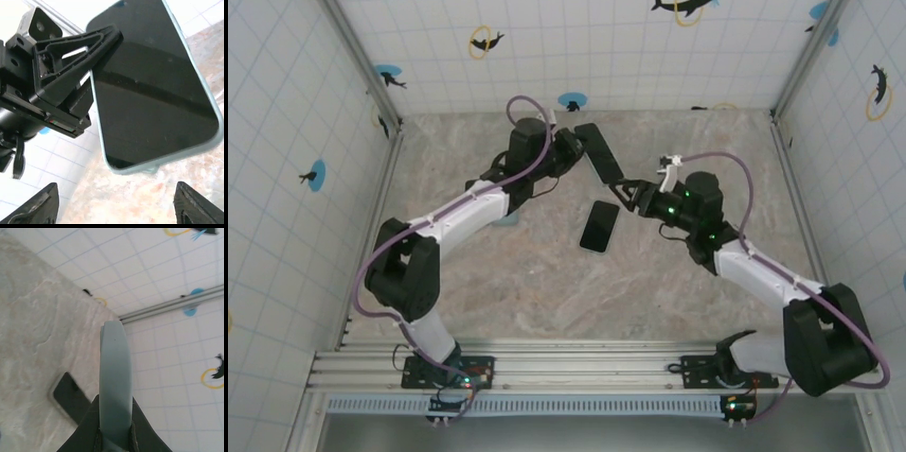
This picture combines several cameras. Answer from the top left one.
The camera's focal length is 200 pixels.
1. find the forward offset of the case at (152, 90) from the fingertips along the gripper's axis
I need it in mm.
52
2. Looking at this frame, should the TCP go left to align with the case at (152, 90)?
No
